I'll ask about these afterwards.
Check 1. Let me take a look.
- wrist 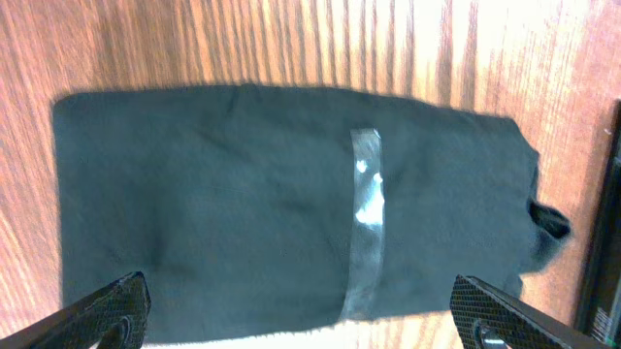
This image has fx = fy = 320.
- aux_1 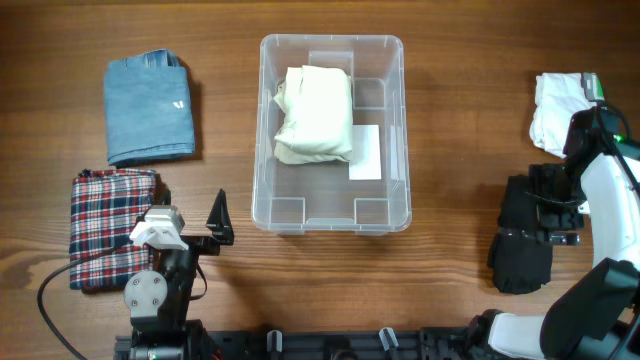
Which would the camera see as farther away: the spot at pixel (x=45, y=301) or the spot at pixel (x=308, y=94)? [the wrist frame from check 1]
the spot at pixel (x=45, y=301)
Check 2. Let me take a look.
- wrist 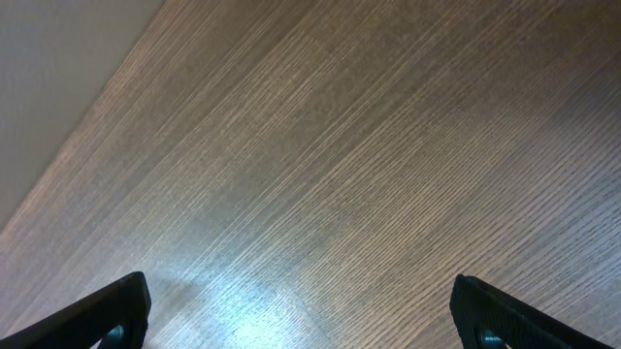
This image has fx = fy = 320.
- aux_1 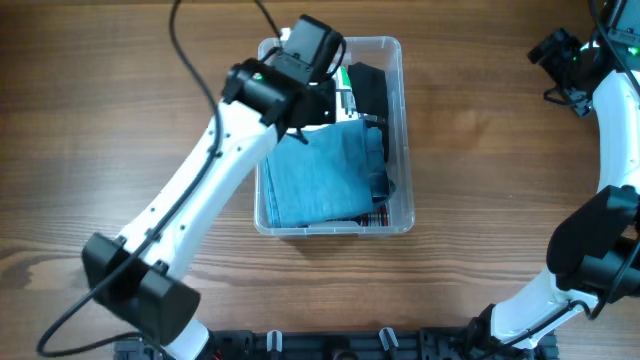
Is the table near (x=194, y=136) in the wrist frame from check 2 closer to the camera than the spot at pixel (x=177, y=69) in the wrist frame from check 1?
nope
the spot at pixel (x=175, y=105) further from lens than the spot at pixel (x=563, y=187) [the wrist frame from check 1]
nope
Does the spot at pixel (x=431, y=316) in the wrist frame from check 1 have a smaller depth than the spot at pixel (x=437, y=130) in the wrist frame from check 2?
yep
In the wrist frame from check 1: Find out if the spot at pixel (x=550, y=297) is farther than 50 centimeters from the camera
nope
